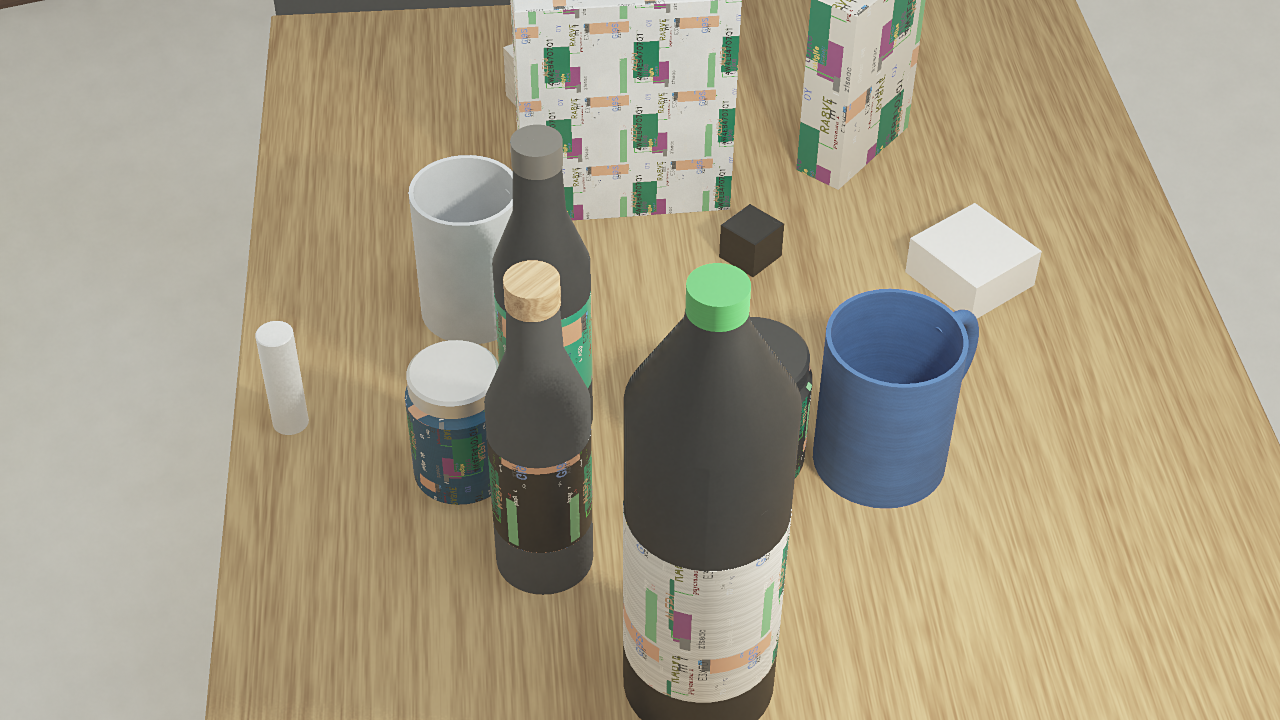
<question>The jar seen at (450, 420) from the box seen at (972, 261), distance?
A) 20.7 centimetres
B) 149.8 centimetres
C) 40.1 centimetres
D) 77.5 centimetres</question>
<answer>C</answer>
<question>which is deeper the jar seen at (450, 420) or the box seen at (972, 261)
A) the jar
B) the box</question>
<answer>B</answer>
<question>Find the distance between the cube seen at (751, 240) and the camera.
A) 64.9 centimetres
B) 128.4 centimetres
C) 32.8 centimetres
D) 253.8 centimetres</question>
<answer>B</answer>
<question>Say the depth of the mug seen at (459, 246).
A) 59.2 centimetres
B) 239.3 centimetres
C) 119.0 centimetres
D) 29.4 centimetres</question>
<answer>C</answer>
<question>Give the depth of the point at (894, 481) relative to the camera.
A) 229.6 centimetres
B) 943.7 centimetres
C) 113.3 centimetres
D) 465.5 centimetres</question>
<answer>C</answer>
<question>farther from camera: the point at (23, 425) or the point at (896, 497)?
A) the point at (896, 497)
B) the point at (23, 425)</question>
<answer>B</answer>
